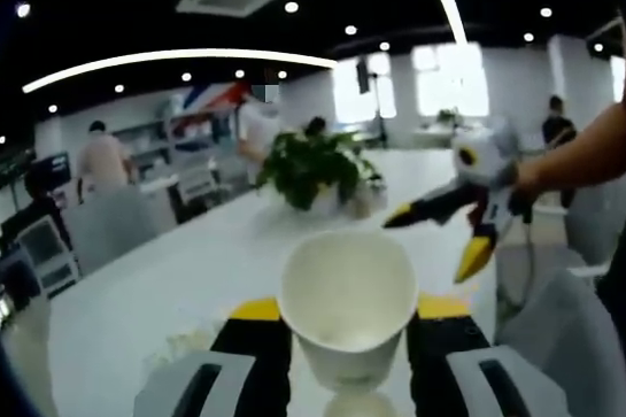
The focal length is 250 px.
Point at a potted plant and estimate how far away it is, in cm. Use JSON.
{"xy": [306, 168], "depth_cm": 69.0}
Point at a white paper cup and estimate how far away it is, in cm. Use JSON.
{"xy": [348, 295], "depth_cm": 11.8}
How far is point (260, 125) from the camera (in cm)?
143.2
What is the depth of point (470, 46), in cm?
408.5
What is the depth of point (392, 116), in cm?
555.9
